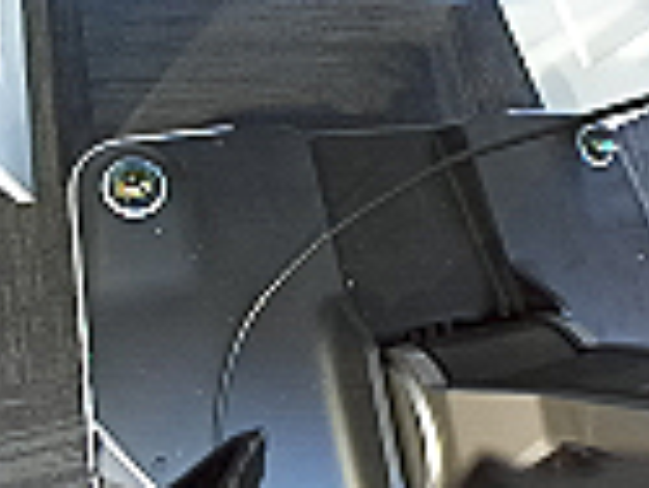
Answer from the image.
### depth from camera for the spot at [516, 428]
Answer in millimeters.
Somewhere near 268 mm.

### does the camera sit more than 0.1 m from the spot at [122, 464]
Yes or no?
yes

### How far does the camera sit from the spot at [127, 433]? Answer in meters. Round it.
Its depth is about 0.36 m.

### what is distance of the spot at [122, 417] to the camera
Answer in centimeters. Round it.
The camera is 36 cm from the spot at [122, 417].

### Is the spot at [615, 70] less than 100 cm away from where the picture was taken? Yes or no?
yes

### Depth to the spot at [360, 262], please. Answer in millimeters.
The camera is 494 mm from the spot at [360, 262].

